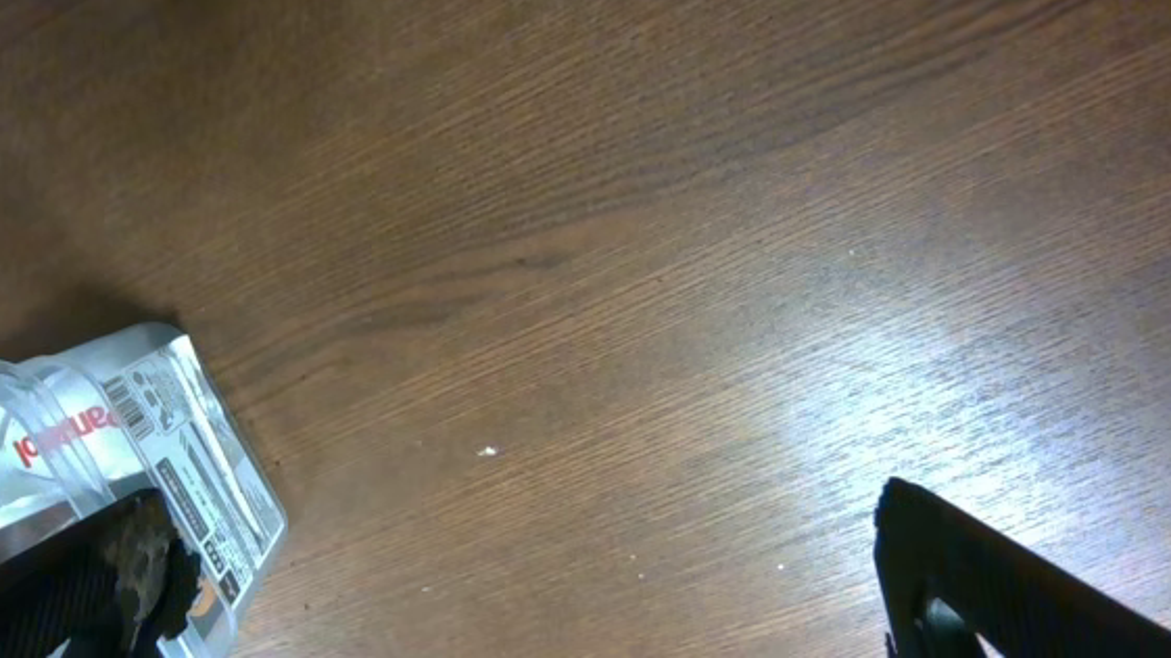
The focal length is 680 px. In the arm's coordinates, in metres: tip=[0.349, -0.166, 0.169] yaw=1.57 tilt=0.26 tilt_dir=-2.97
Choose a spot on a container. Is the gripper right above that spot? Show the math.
Container: pixel (11, 445)
Going straight down, the gripper lands at: (522, 288)
Gap right in the image ≈ -0.197 m
Gap up in the image ≈ -0.059 m
Image right, in the arm's axes = (cos(yaw), sin(yaw)) = (cos(1.57), sin(1.57)) = (0.001, 1.000)
Image up, in the arm's axes = (-sin(yaw), cos(yaw)) = (-1.000, 0.001)
Move = gap right * image right + gap up * image up = -0.197 * (0.001, 1.000) + (-0.059) * (-1.000, 0.001) = (0.059, -0.197) m
New position = tip + move = (0.349, -0.166) + (0.059, -0.197) = (0.408, -0.363) m
Distance to move = sqrt(0.059^2 + (-0.197)^2) = 0.206 m
Lined up (within 0.02 m)? 0.206 >= 0.02, so no
